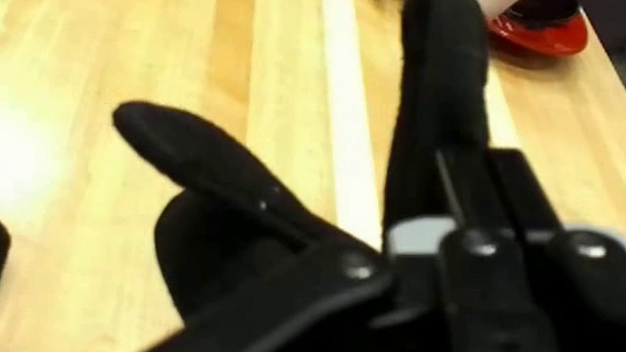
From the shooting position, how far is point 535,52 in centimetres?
75.0

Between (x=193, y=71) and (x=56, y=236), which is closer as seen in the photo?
(x=56, y=236)

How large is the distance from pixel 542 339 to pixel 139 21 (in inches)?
15.43

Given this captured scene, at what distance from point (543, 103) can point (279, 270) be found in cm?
59.1

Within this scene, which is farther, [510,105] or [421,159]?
[510,105]

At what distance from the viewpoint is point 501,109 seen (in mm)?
626

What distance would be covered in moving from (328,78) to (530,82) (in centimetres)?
23.9

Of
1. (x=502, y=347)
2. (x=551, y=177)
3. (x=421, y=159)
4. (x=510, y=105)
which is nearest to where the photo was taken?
(x=502, y=347)

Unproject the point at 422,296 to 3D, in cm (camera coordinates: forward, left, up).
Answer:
(12.3, -1.6, -1.7)

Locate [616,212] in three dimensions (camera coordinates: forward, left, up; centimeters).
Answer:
(60.9, -21.5, -2.5)

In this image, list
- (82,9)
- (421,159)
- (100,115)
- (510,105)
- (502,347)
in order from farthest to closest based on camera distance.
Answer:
(510,105) > (82,9) > (100,115) > (421,159) > (502,347)

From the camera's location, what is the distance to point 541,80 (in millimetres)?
708

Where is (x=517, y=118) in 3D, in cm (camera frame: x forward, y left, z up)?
(63.4, -15.2, 4.3)

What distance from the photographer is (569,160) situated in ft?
2.061

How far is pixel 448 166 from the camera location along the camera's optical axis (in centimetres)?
15.8

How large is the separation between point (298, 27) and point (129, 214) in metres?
0.224

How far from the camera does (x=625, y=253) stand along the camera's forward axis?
0.418ft

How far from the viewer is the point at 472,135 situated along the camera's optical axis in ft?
0.528

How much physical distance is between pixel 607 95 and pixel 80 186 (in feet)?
1.808

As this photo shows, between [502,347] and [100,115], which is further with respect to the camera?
[100,115]

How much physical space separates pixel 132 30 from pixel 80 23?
0.029 metres

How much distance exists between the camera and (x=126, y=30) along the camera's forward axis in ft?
1.460

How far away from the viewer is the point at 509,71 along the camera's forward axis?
2.244ft
